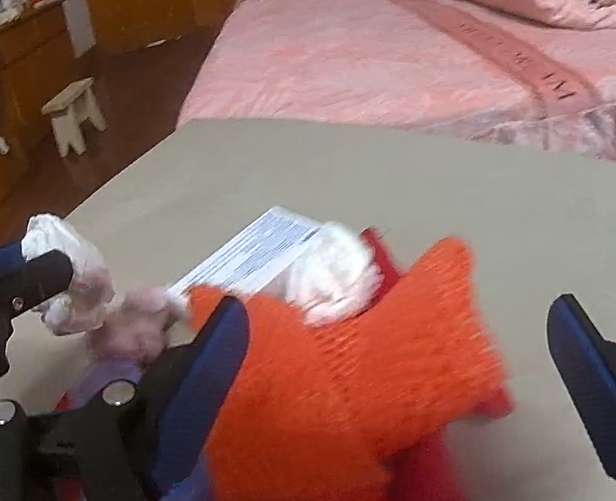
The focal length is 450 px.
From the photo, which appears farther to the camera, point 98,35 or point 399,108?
point 98,35

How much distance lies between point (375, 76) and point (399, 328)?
63.3 cm

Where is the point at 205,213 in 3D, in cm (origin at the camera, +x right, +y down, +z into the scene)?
(-9.1, -3.1, 39.3)

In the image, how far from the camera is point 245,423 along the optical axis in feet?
0.528

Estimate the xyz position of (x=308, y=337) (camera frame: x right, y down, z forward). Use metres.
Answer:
(-0.001, 0.047, 0.242)

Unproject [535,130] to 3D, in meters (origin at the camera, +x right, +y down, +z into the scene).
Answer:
(0.366, -0.192, 0.645)

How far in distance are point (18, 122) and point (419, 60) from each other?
5.846 ft

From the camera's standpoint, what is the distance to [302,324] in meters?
0.247

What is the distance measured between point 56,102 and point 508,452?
2115 mm

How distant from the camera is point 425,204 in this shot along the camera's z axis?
34.7 centimetres

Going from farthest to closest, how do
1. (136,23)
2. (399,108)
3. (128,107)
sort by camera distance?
1. (136,23)
2. (128,107)
3. (399,108)

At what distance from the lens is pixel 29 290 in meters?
0.160

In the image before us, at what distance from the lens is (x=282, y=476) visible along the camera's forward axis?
14.4 centimetres

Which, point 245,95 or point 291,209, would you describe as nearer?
point 291,209

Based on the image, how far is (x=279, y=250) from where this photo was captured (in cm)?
28.7

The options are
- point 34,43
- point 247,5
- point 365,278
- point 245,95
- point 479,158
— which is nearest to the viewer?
point 365,278

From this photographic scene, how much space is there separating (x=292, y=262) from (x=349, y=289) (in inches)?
1.89

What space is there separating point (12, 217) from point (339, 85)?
144.8cm

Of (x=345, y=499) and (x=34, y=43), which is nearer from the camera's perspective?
(x=345, y=499)

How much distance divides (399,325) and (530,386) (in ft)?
0.283

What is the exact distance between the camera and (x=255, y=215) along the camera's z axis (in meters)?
0.379

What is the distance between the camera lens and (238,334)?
0.112 m

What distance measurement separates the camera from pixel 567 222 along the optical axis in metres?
0.297
